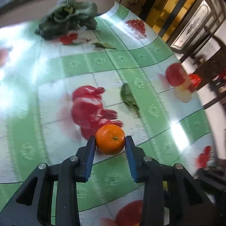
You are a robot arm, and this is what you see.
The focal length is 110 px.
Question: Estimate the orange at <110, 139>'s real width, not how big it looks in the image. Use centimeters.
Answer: 3.2 centimeters

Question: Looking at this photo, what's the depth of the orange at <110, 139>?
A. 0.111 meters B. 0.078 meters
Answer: A

